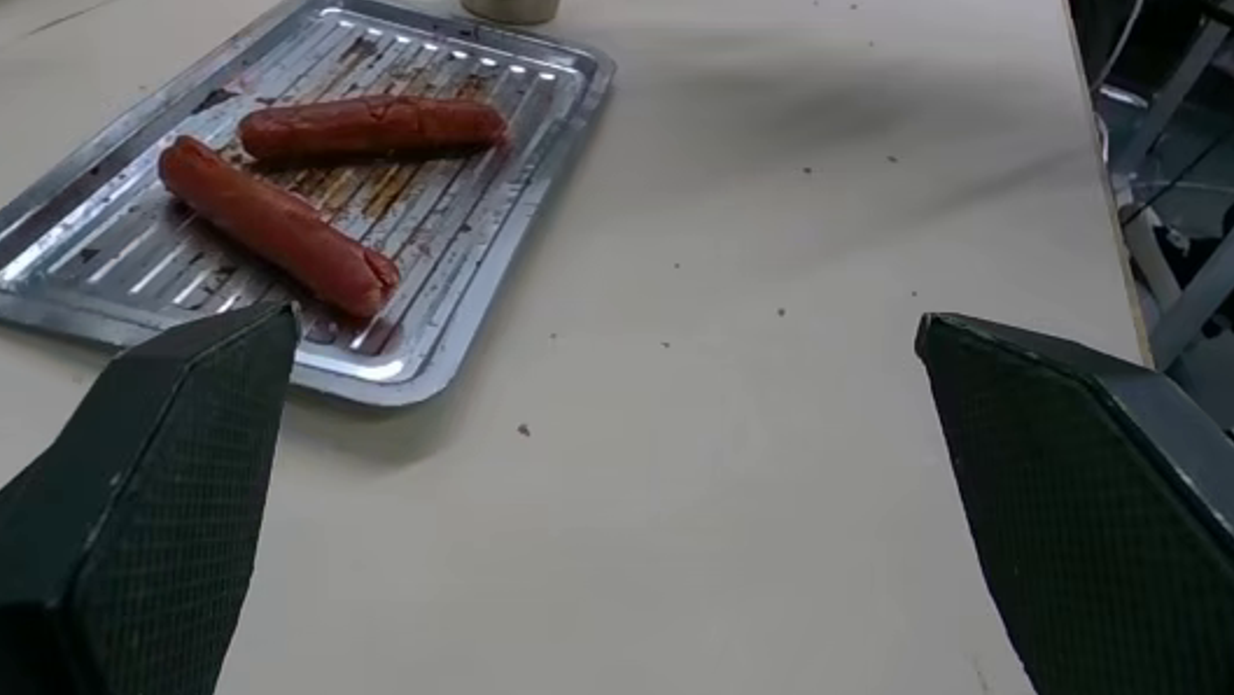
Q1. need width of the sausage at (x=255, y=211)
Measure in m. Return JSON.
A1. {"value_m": 0.018}

